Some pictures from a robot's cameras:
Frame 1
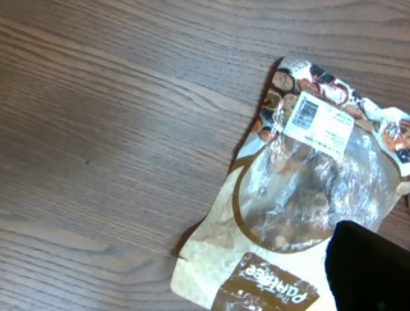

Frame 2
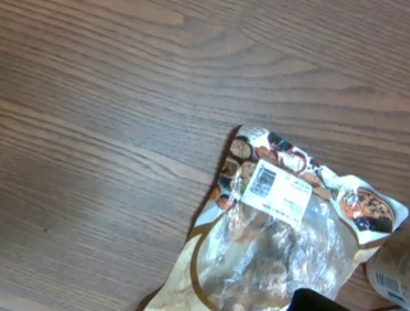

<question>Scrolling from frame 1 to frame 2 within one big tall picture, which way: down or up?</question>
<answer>Up.</answer>
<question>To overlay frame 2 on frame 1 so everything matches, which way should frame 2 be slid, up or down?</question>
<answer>Up.</answer>
